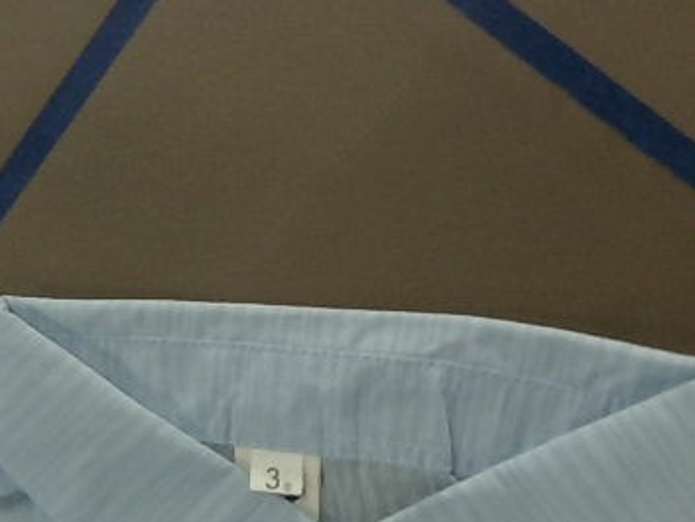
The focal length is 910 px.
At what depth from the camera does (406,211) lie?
0.253 m

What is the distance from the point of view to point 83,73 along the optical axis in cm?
27.0

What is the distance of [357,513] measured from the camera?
0.817 ft

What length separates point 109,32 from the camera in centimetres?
26.9

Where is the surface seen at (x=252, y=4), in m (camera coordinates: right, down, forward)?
(-0.027, -0.073, 0.261)

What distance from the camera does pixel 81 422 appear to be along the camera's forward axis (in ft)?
0.824

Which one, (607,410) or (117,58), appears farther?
(117,58)

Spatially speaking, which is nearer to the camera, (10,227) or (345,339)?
(345,339)

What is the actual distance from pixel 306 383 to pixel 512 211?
7.3 cm

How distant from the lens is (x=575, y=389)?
0.783 ft

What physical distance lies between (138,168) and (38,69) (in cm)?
4.5

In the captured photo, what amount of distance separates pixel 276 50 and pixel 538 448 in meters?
0.130

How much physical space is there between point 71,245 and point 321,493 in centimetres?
10.5

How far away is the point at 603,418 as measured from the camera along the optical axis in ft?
0.778

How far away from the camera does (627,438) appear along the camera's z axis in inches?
8.98

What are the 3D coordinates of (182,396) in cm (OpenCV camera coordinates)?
(-4.7, 3.9, 25.6)

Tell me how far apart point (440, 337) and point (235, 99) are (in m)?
0.089

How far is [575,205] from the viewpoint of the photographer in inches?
9.64

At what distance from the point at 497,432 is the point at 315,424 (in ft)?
0.160

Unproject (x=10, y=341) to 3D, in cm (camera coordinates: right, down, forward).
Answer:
(-9.7, 2.3, 25.6)

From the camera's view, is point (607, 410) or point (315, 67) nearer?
point (607, 410)
